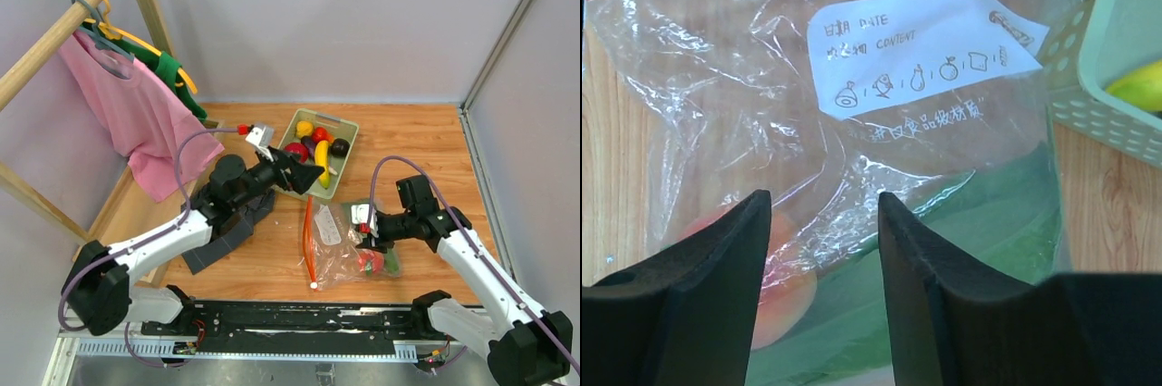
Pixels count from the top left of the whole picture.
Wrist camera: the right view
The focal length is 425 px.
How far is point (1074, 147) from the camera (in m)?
0.30
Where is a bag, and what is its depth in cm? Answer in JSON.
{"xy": [823, 84], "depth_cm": 18.9}
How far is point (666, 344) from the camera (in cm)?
6.2
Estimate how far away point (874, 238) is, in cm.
20.6
